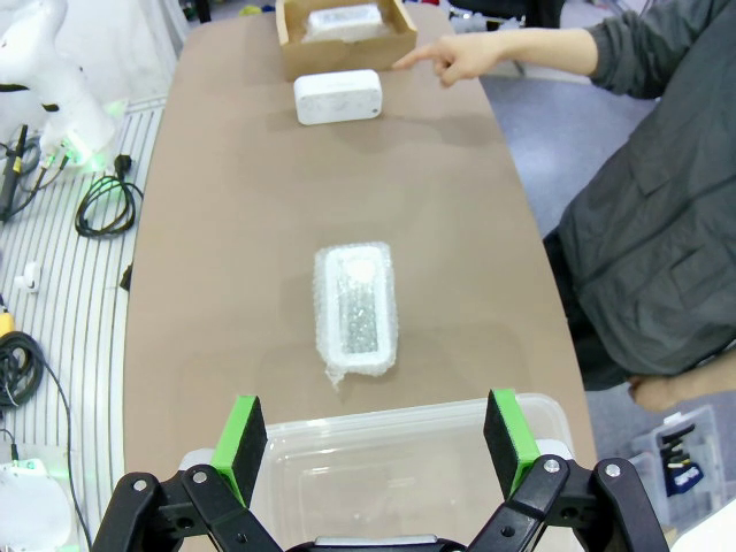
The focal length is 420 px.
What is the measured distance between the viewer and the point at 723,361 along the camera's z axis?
1.587ft

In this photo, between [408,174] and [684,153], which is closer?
[684,153]

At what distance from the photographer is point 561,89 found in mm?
2112

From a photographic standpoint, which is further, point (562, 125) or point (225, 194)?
point (562, 125)

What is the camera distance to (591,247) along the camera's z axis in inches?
24.57

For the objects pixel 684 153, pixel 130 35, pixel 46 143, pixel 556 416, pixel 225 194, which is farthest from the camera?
pixel 130 35

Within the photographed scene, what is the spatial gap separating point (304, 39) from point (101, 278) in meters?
0.598

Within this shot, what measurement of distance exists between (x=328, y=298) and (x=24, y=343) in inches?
24.19

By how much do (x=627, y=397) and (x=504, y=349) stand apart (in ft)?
4.155

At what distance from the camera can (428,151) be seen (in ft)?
2.099

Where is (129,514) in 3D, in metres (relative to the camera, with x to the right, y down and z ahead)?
(-0.056, 0.054, 0.076)

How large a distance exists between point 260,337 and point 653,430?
145.6cm

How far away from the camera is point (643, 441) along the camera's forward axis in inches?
49.22

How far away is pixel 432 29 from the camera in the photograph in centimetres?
79.5

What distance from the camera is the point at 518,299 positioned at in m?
0.539

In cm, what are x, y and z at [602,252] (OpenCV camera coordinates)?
(37.4, -5.1, 60.2)

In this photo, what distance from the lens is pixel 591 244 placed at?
62.4cm

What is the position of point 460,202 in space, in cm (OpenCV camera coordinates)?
(13.4, -11.9, 60.0)

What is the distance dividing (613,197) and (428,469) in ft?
1.600

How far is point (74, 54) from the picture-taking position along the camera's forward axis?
1435 mm

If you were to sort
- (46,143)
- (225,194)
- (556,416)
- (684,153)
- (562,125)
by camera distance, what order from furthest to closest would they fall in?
(562,125) → (46,143) → (225,194) → (684,153) → (556,416)

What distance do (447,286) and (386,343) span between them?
5.41 inches
